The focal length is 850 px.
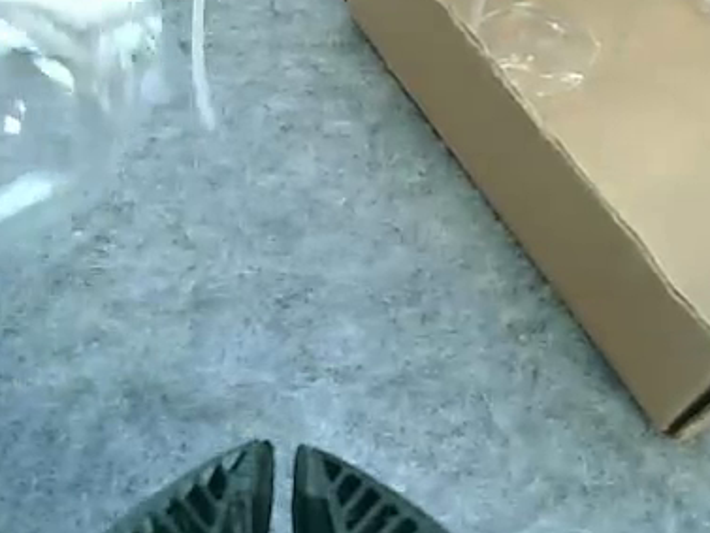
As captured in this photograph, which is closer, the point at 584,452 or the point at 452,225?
the point at 584,452

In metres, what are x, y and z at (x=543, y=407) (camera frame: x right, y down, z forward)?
(0.041, 0.031, 0.187)

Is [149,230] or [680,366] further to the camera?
[149,230]

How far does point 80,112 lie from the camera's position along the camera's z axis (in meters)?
0.226

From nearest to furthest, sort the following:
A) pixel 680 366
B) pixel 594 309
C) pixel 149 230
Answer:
pixel 680 366 → pixel 594 309 → pixel 149 230

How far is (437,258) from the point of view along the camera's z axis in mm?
206

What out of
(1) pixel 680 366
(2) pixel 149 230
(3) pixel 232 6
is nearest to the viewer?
(1) pixel 680 366

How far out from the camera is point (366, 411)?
0.184 metres

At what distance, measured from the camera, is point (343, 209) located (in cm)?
21.3

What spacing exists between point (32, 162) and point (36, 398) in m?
0.066

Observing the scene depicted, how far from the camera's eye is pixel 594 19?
0.250 meters

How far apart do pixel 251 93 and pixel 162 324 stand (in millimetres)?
74

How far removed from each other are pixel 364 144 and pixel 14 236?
9.1 centimetres

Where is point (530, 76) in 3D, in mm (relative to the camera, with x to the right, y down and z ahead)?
(48, -52, 237)

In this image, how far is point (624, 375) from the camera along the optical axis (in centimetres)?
18.7

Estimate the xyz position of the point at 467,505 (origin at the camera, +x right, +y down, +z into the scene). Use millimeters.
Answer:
(23, 49, 174)

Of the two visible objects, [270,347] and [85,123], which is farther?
[85,123]

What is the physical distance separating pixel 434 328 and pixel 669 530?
0.065 m

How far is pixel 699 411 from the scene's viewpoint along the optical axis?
6.69 inches

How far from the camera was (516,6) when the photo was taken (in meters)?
0.251

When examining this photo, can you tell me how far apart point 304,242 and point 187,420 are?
5.3cm

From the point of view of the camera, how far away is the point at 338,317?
0.644 feet

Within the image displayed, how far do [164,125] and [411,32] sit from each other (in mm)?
68
